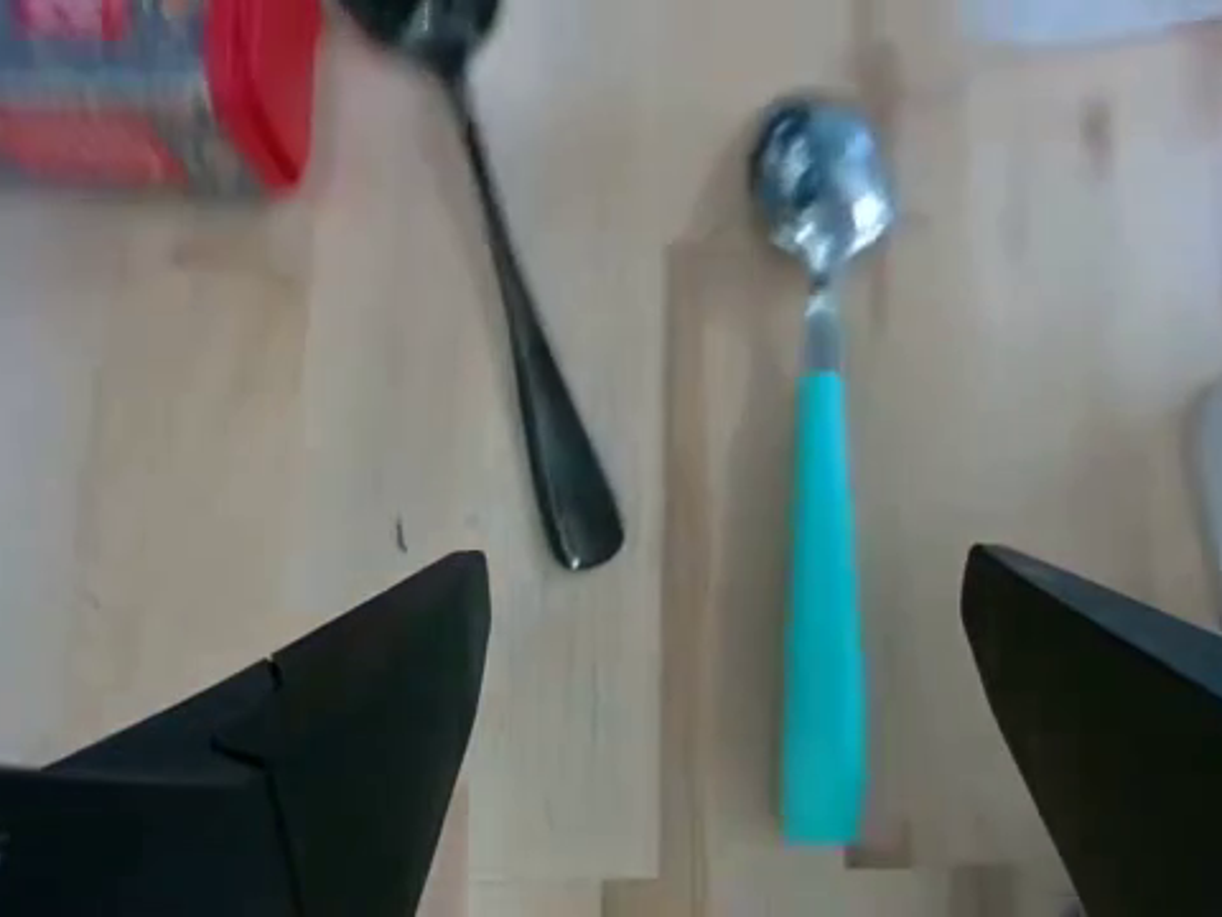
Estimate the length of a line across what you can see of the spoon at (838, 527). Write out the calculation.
Physical size ≈ 19.0 cm
Edges: (817, 101), (855, 839)
Size in the image = √((855 - 817)² + (839 - 101)²) = 739 px
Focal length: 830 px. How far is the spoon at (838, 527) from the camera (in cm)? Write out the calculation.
Distance from the camera = focal length × physical size / size in the image = 830 × 19.0 / 739 = 21.3 cm
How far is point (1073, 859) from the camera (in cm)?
8.5
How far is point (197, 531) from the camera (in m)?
0.192
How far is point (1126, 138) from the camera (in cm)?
24.2
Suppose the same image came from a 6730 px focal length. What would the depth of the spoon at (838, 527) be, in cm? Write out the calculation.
Distance from the camera = focal length × physical size / size in the image = 6730 × 19.0 / 739 = 173.0 cm
